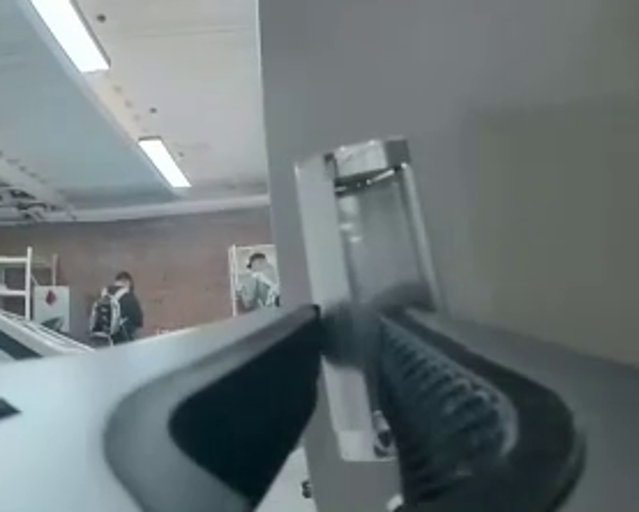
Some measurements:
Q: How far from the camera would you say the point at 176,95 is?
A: 2.64m
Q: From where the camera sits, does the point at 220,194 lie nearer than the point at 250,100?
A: no
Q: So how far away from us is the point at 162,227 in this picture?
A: 4.84m
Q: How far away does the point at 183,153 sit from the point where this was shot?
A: 3.74m
